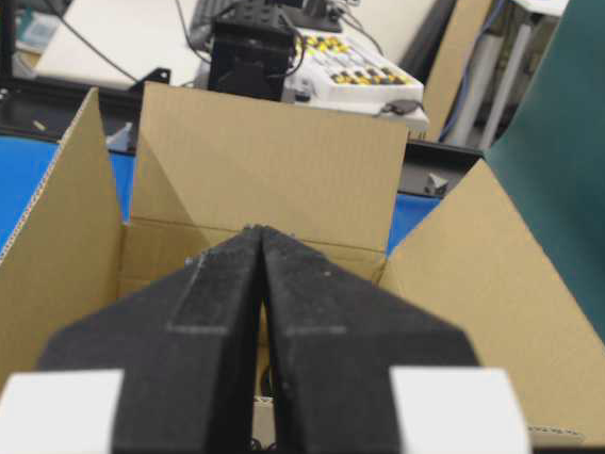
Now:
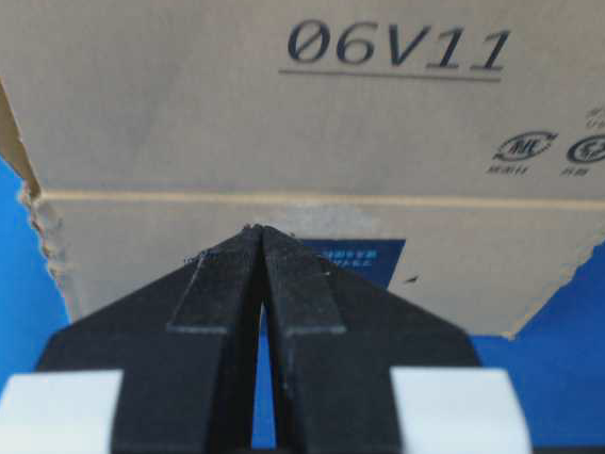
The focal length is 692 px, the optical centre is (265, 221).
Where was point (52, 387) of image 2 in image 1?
on the gripper
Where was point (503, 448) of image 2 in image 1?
on the gripper
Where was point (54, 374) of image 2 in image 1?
on the gripper
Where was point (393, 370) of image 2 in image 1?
on the gripper
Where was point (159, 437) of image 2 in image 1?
on the gripper
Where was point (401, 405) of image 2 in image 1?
on the gripper
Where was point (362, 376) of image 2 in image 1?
on the gripper
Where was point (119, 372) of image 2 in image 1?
on the gripper
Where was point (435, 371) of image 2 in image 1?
on the gripper
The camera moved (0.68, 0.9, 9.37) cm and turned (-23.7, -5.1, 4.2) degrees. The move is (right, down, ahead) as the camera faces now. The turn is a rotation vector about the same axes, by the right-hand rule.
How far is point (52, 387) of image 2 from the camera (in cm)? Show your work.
In image 1: it moves with the camera, so can't triangulate
Depth: about 8.2 cm
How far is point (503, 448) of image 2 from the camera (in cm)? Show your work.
In image 1: it moves with the camera, so can't triangulate
Depth: about 7.8 cm
